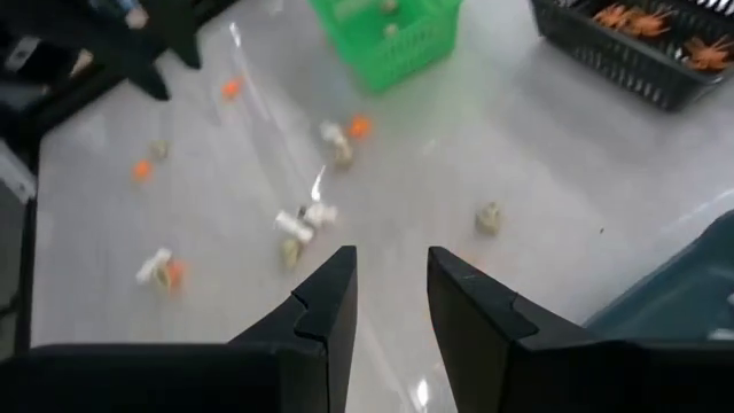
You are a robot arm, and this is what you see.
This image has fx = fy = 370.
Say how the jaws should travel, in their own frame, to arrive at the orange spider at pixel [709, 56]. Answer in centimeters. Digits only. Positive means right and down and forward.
[23.1, -6.2, 18.4]

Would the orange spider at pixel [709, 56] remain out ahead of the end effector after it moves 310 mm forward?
no

